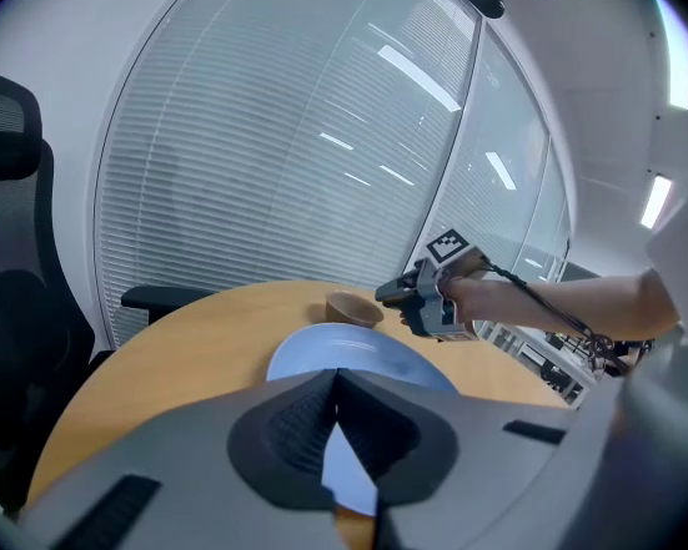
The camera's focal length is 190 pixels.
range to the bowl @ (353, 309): 37.4 centimetres
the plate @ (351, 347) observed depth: 27.1 centimetres
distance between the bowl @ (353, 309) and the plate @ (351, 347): 11.0 centimetres
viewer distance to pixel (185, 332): 18.3 centimetres
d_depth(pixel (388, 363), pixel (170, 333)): 9.8 centimetres
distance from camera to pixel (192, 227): 40.8 centimetres
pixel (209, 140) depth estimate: 34.7 centimetres
